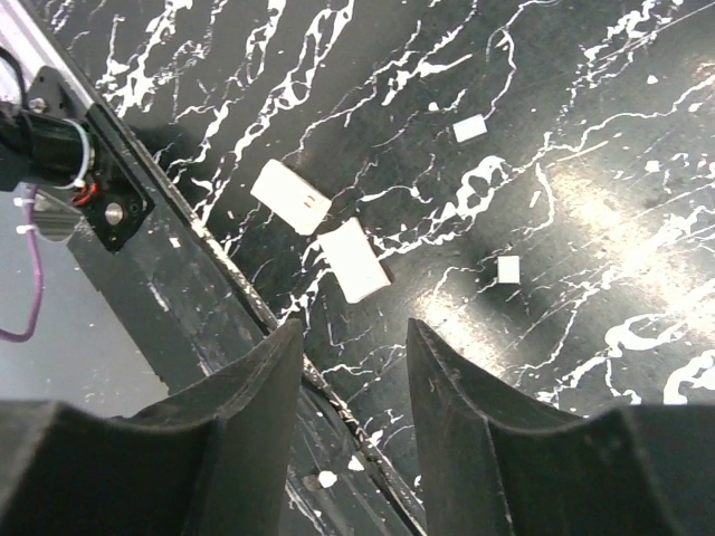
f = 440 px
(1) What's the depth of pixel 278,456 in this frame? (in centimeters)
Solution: The depth is 10.0 centimetres.
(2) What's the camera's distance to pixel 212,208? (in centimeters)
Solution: Roughly 36.9 centimetres.
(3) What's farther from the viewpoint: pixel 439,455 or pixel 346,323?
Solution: It would be pixel 346,323.
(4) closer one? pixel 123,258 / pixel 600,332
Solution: Pixel 600,332 is the nearer one.
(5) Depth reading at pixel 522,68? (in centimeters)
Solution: Close to 27.2 centimetres.
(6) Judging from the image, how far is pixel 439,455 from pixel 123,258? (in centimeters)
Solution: It's about 40.8 centimetres.
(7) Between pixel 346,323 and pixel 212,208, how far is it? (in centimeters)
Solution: Best guess: 15.2 centimetres.
